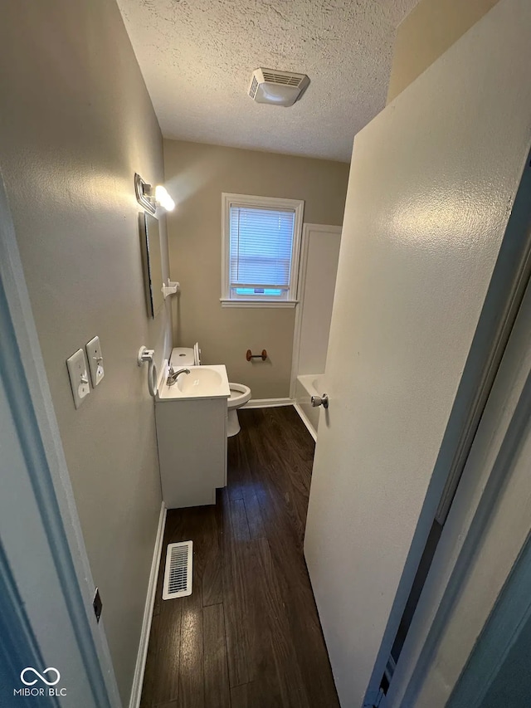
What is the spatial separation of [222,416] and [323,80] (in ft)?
6.16

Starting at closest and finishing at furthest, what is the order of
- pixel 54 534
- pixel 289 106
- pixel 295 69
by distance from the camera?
pixel 54 534 → pixel 295 69 → pixel 289 106

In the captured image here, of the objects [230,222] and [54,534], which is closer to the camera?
[54,534]

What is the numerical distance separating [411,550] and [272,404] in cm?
247

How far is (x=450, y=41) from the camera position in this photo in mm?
788

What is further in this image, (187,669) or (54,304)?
(187,669)

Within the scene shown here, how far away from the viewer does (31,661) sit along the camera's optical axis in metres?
0.40

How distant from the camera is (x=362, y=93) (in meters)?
1.49

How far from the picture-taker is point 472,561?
0.57m

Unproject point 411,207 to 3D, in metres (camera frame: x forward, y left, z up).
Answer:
(0.69, -0.37, 0.37)

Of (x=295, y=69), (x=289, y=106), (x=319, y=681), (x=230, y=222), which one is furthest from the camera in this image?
(x=230, y=222)

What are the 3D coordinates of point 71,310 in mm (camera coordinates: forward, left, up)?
(618, 436, 99)

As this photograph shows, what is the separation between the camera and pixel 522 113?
43cm

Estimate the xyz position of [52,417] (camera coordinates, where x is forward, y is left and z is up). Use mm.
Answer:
(427, 331, -99)

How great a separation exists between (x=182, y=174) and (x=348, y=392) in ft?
7.48

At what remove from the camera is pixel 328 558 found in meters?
1.16

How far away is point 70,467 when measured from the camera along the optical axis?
0.58m

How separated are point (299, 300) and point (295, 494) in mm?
1788

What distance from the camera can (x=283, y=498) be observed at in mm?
1901

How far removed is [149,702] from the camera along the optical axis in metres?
1.01

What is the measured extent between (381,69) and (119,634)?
247cm

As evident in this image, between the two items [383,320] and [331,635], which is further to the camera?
[331,635]

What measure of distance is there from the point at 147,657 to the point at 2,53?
184 centimetres
